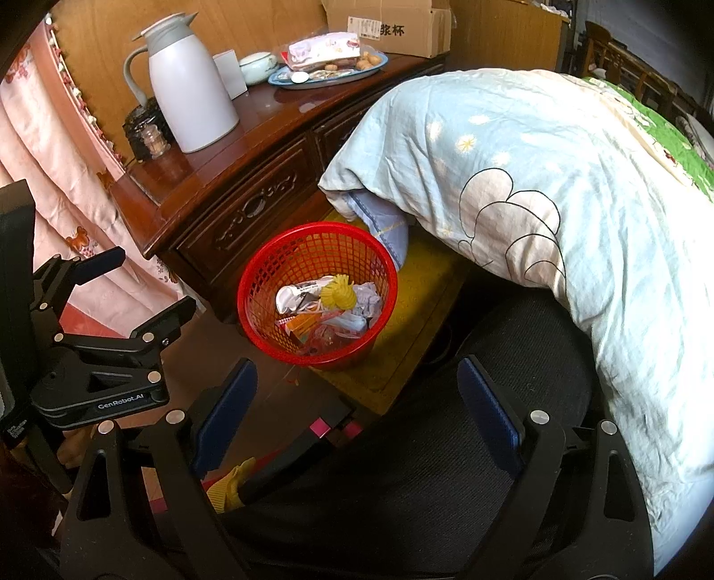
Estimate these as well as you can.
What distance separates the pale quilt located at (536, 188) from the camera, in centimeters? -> Roughly 16.0 cm.
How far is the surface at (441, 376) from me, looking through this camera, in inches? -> Roughly 7.4 in.
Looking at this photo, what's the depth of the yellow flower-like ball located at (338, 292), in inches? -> Roughly 14.8 in.
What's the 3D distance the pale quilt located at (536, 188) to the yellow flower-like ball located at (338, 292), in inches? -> Roughly 10.9 in.
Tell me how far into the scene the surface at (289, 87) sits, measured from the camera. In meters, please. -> Roughly 0.513 m.
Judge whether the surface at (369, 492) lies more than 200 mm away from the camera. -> No.
